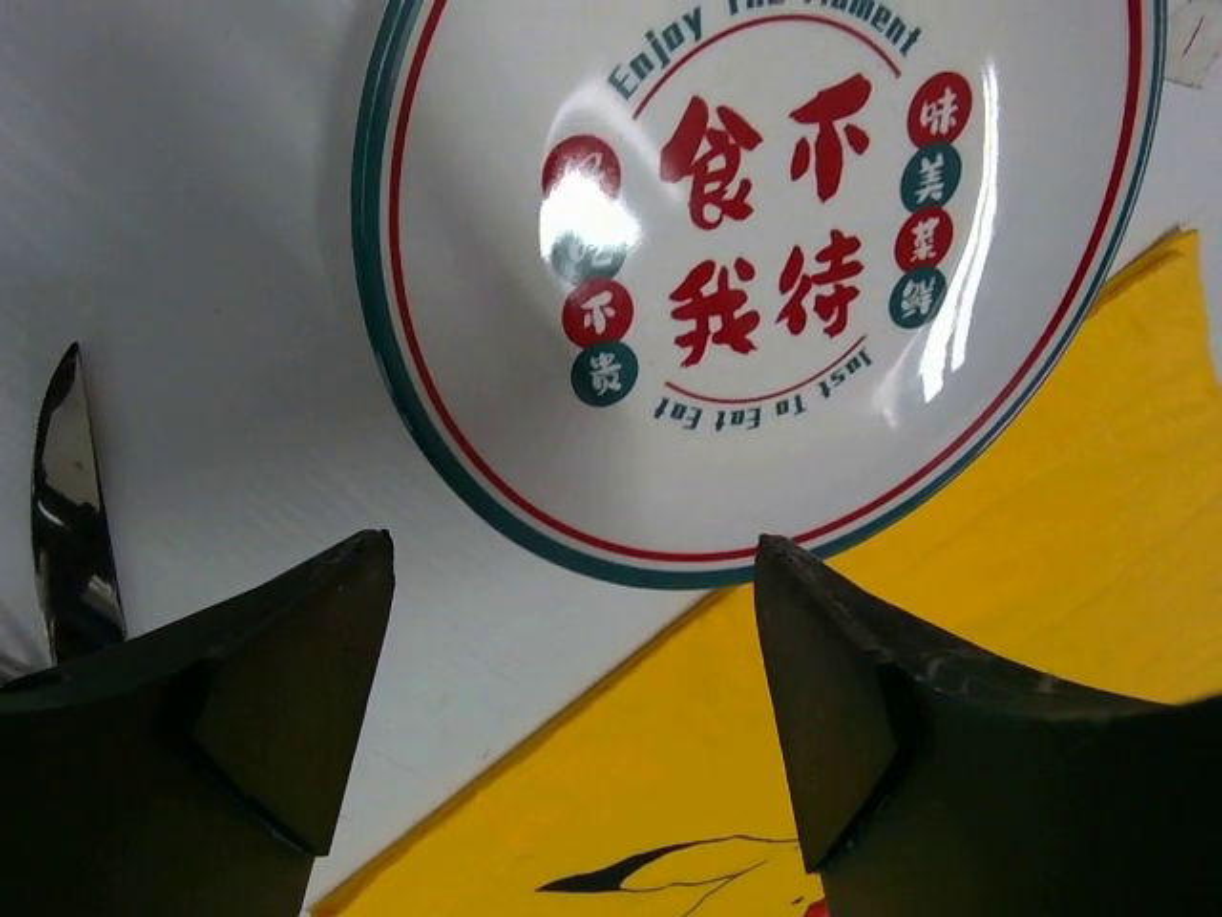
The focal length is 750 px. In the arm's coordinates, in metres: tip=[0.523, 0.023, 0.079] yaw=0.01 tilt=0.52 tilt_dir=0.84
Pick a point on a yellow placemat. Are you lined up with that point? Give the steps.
Yellow placemat: pixel (1066, 554)
Going straight down, the gripper lands at: (499, 430)
Error right in the image ≈ 0.229 m
Error up in the image ≈ -0.093 m
Image right, in the arm's axes = (cos(yaw), sin(yaw)) = (cos(0.01), sin(0.01)) = (1.000, 0.010)
Image up, in the arm's axes = (-sin(yaw), cos(yaw)) = (-0.010, 1.000)
Move = error right × image right + error up × image up = 0.229 × (1.000, 0.010) + (-0.093) × (-0.010, 1.000) = (0.230, -0.091) m
Goal = tip + move = (0.523, 0.023) + (0.230, -0.091) = (0.753, -0.068) m
Length of the move = √(0.230² + (-0.091)²) = 0.247 m
Lined up (within 0.02 m)? 0.247 ≥ 0.02, so no
